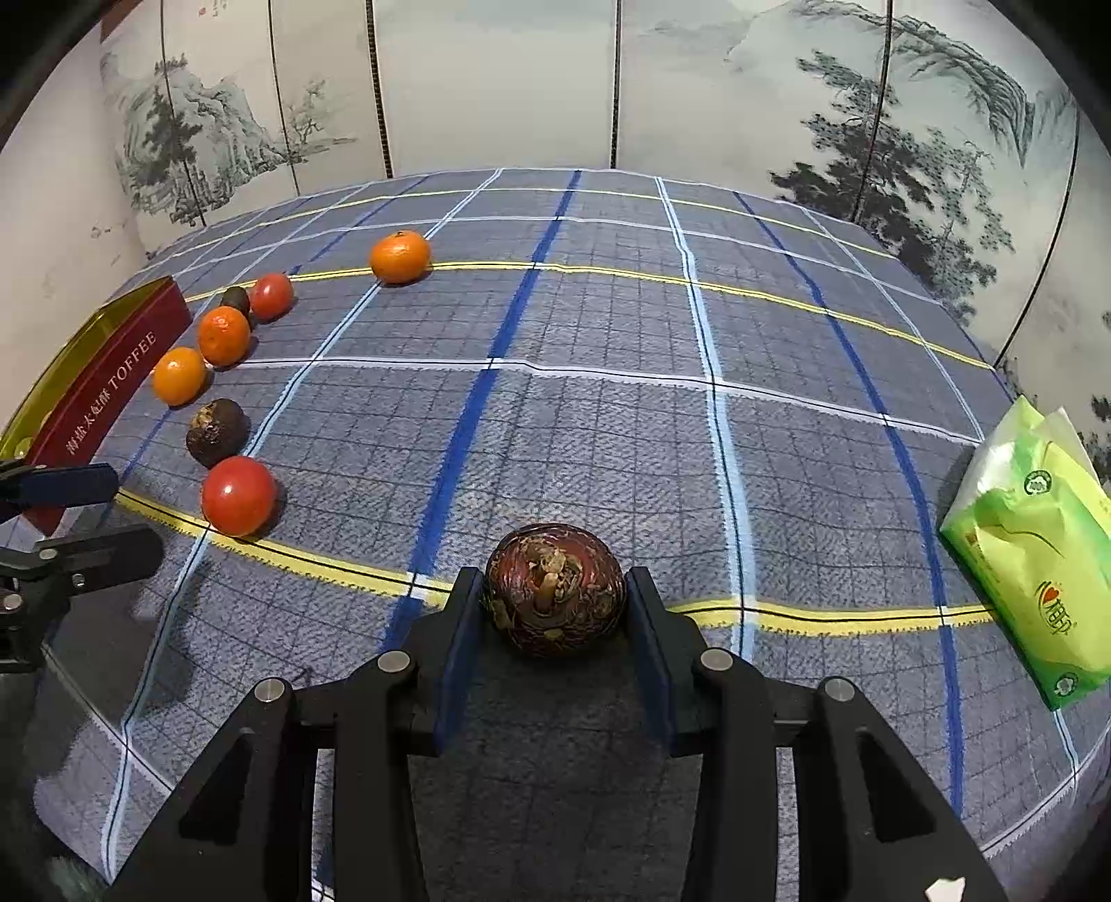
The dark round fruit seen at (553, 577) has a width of 0.04 meters.
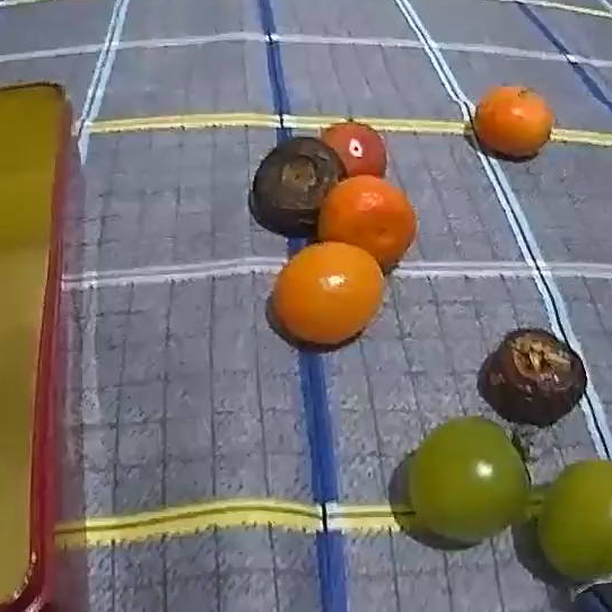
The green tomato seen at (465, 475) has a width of 0.03 meters.
